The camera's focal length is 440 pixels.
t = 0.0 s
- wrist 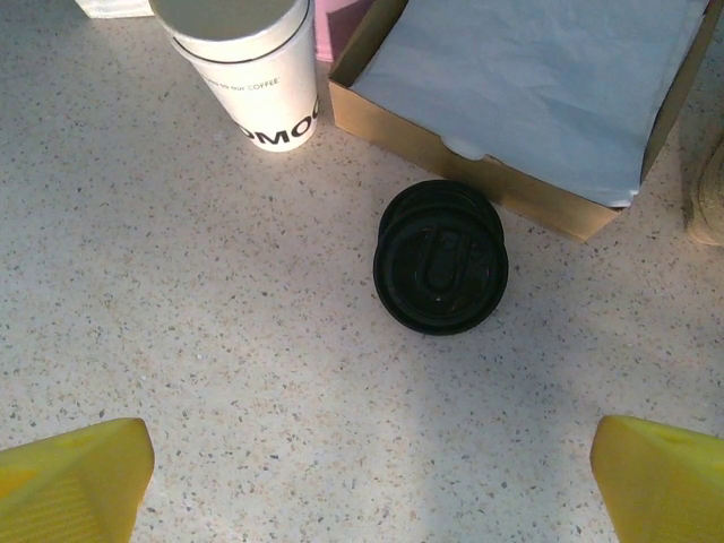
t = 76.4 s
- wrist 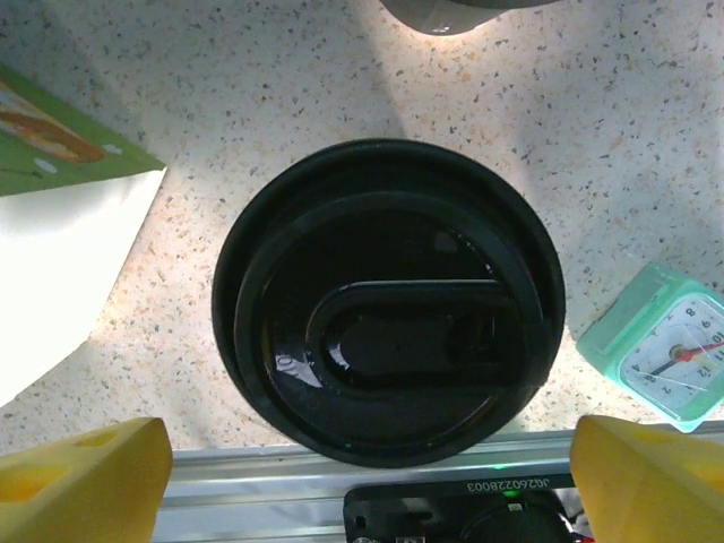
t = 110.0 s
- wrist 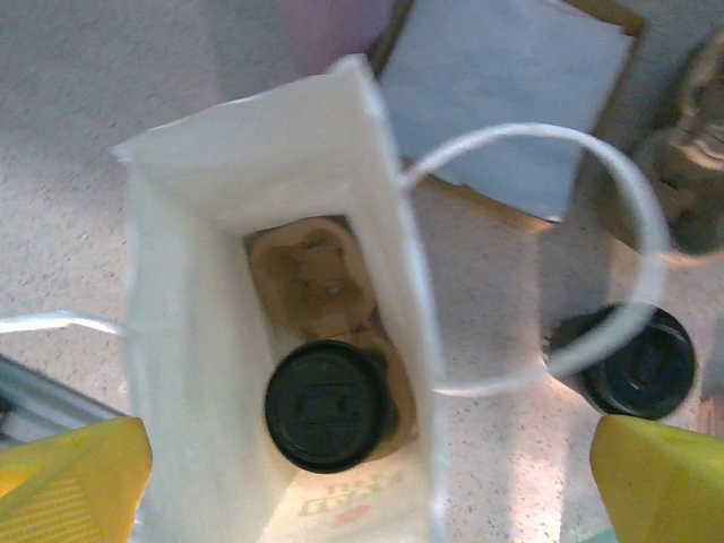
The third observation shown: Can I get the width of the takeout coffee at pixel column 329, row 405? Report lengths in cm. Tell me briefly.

Just about 8cm.

